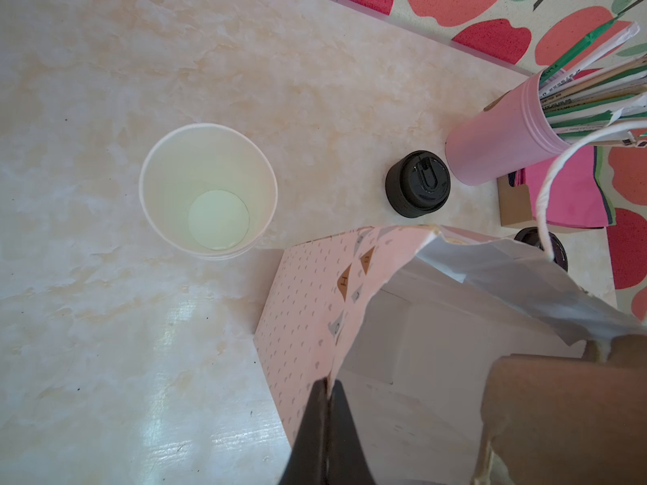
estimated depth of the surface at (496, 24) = 20.2 inches
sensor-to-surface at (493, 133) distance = 15.3 inches
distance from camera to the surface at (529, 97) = 13.3 inches
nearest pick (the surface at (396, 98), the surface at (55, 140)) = the surface at (55, 140)
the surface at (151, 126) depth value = 12.8 inches
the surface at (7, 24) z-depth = 11.4 inches
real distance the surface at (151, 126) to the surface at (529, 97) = 18.4 inches
